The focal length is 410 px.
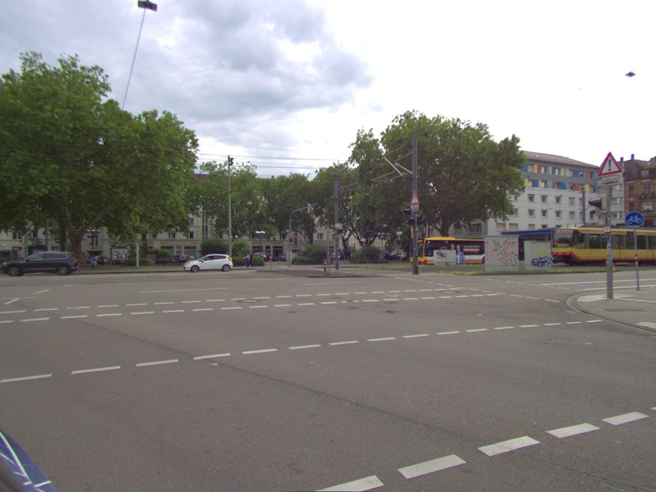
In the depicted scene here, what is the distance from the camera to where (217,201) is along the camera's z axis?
72589 millimetres

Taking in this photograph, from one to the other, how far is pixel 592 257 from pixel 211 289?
33.8 metres

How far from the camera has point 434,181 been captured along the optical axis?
56.2 metres

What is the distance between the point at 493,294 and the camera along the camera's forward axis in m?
14.6

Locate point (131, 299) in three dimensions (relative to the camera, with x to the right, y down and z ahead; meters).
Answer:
(-6.33, 1.68, 13.28)

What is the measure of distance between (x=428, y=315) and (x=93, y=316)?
797cm

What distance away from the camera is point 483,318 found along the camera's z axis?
9.53 m

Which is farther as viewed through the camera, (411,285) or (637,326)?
(411,285)

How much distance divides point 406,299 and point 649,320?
20.4 feet

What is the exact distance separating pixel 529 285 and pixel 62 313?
1793cm

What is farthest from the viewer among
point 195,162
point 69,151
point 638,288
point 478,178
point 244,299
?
point 478,178

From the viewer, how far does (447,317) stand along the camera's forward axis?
9.65m

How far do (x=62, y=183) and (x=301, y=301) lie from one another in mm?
31530

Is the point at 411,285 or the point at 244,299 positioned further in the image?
the point at 411,285

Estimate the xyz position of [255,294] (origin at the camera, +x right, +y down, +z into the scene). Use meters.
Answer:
(-2.56, 1.67, 14.50)

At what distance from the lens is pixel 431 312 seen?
401 inches

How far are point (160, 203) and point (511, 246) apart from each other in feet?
121

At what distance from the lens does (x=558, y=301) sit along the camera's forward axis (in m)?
12.9

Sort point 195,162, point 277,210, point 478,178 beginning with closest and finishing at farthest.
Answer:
point 195,162 → point 478,178 → point 277,210

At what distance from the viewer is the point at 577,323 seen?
908 cm

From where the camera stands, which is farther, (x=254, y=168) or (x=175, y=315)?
(x=254, y=168)

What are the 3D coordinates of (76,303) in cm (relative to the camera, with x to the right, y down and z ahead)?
(-757, 169, 1244)

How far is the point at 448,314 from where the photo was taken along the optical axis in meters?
9.93
